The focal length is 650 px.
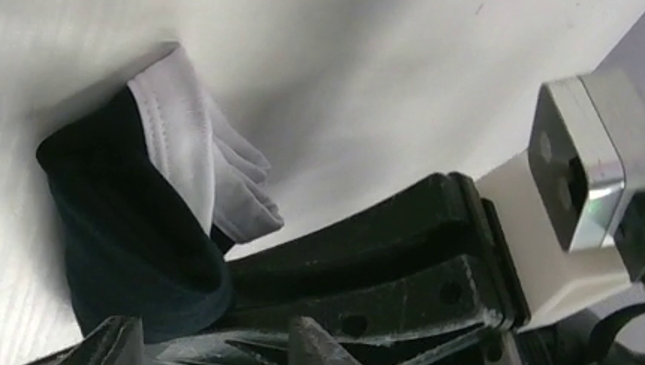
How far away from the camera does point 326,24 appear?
0.22 meters

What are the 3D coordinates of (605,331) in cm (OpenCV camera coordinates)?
(11.6, 6.3, 28.6)

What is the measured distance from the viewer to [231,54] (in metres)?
0.19

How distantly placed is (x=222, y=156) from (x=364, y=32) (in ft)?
0.23

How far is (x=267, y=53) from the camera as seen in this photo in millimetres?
204

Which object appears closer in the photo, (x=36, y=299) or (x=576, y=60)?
(x=36, y=299)

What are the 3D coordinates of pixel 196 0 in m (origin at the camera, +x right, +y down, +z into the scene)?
(-0.032, -0.045, 0.164)

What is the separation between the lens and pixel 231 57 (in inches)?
7.53

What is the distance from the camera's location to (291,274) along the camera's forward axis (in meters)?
0.23

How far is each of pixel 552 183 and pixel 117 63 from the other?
0.457ft

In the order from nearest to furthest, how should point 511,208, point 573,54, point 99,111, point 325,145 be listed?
point 99,111 → point 511,208 → point 325,145 → point 573,54

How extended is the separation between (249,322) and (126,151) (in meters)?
0.08

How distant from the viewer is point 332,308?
0.22m

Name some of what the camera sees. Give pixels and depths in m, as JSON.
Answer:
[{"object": "underwear", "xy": [133, 235], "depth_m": 0.171}]

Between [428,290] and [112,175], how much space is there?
0.11 m

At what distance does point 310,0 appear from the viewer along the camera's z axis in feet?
0.67

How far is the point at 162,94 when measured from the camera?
0.562ft

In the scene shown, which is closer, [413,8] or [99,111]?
[99,111]
